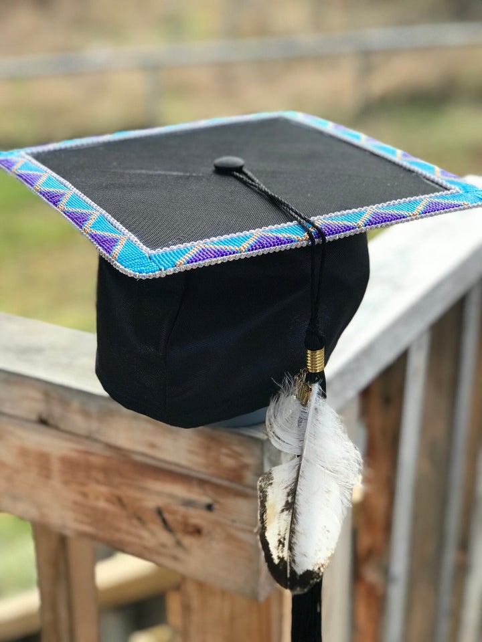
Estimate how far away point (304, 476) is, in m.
0.716
